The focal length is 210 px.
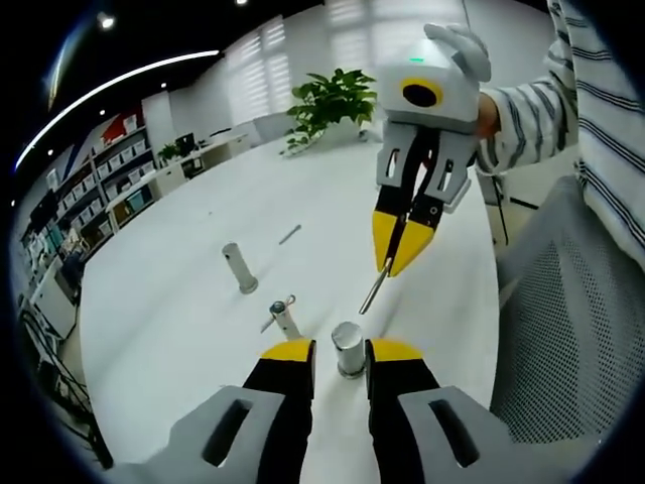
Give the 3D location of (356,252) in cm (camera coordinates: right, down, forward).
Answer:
(2.6, 0.8, 28.7)

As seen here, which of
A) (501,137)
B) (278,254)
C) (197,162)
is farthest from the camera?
(197,162)

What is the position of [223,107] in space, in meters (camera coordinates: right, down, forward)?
(-2.206, -2.707, 3.054)

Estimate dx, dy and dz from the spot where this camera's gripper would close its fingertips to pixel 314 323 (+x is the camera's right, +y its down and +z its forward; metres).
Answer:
(-0.026, 0.019, 0.092)

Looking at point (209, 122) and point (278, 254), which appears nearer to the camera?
point (278, 254)

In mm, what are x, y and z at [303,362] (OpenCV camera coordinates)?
(-14, 49, 81)

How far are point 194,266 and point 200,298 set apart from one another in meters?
0.087

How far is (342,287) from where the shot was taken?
0.242m

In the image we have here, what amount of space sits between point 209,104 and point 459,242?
503.0cm

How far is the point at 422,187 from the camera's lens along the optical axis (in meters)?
0.151

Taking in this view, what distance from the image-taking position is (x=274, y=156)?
846 millimetres

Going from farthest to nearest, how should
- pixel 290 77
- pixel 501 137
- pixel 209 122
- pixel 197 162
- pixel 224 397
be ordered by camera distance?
pixel 209 122
pixel 197 162
pixel 290 77
pixel 501 137
pixel 224 397

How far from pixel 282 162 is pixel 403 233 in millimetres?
688

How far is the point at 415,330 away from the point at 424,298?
41mm

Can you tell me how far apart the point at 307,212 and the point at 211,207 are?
303 mm

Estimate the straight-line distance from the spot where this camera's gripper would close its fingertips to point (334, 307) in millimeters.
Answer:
107

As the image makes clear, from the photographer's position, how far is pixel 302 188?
19.30 inches

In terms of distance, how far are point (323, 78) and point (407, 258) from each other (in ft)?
3.034

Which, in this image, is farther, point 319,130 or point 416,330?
point 319,130

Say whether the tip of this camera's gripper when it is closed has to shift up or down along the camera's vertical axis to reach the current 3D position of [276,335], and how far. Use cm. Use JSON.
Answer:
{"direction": "down", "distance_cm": 3.2}

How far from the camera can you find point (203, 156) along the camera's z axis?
2928 mm

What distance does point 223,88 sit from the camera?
109.69 inches

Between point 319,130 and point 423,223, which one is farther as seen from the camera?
point 319,130

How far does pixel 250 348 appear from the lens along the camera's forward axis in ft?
0.613

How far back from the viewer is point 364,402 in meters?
0.139

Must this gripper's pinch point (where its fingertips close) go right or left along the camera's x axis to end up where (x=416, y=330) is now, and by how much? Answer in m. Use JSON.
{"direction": "right", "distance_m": 0.074}

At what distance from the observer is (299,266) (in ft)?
0.908
